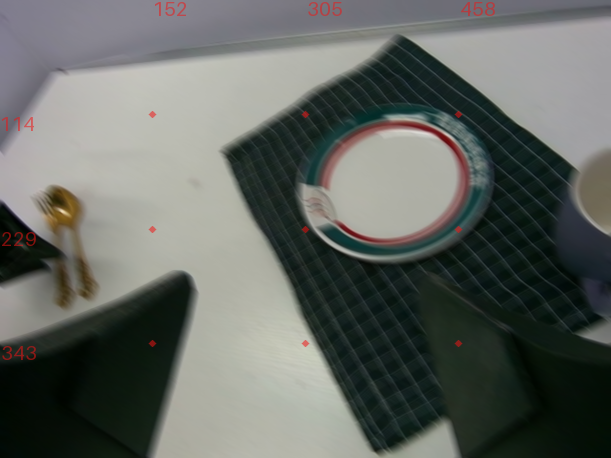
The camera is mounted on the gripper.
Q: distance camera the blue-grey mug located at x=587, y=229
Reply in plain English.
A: I'd say 252 mm.
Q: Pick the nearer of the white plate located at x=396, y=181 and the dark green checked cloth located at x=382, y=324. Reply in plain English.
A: Pretty sure it's the dark green checked cloth.
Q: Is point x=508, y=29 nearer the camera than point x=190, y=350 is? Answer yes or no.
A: no
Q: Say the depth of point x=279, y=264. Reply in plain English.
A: Somewhere near 418 mm.
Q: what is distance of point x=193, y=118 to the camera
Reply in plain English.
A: It's roughly 584 mm from the lens.
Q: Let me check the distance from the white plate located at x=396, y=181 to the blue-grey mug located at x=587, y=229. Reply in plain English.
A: That's roughly 193 mm.
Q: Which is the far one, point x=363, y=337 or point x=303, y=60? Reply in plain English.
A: That's point x=303, y=60.
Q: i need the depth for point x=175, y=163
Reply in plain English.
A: About 548 mm.
